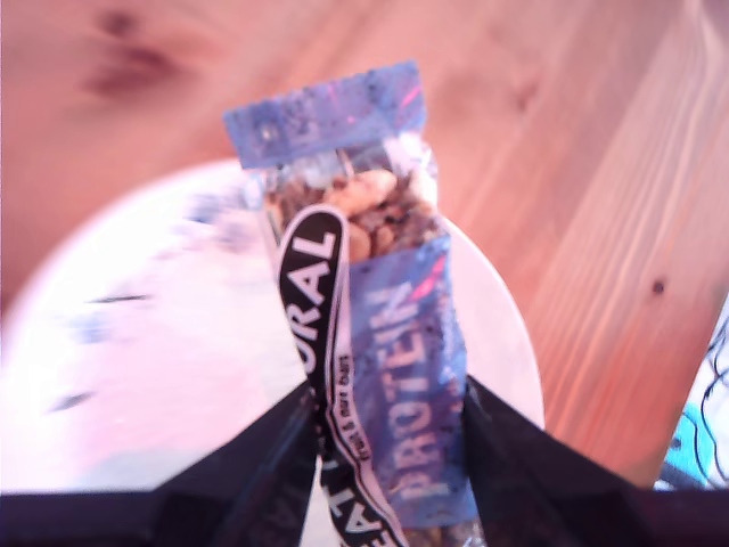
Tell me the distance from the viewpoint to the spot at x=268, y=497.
0.088 m
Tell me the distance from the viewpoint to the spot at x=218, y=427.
0.205 m
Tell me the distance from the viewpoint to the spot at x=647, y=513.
0.054 m
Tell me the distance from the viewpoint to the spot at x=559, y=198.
0.256 m
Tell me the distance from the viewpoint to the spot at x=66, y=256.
0.186 m
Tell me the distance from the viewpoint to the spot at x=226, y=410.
0.207 m
